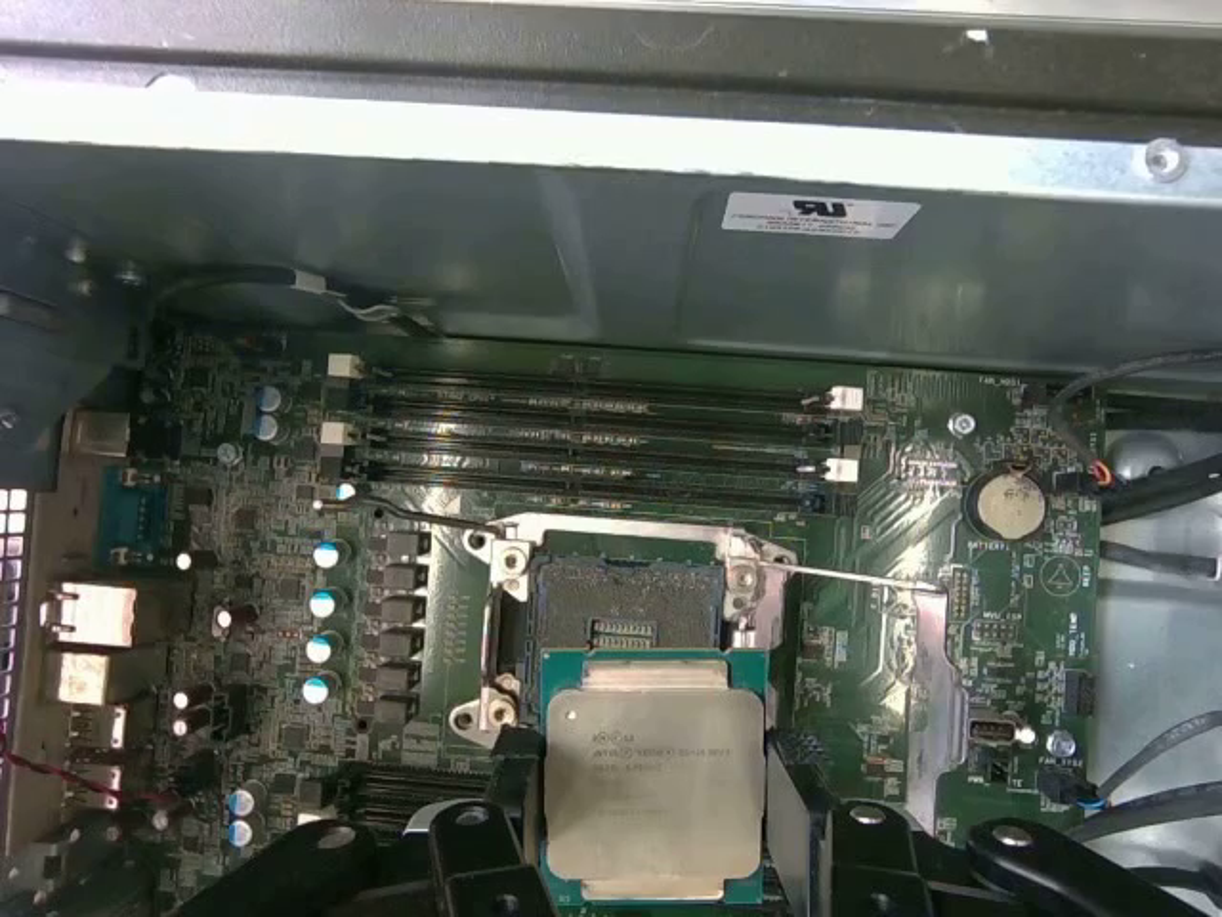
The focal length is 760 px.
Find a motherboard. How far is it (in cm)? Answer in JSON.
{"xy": [358, 648], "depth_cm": 23.9}
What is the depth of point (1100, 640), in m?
0.24
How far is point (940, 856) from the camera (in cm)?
10.4
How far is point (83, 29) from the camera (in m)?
0.09
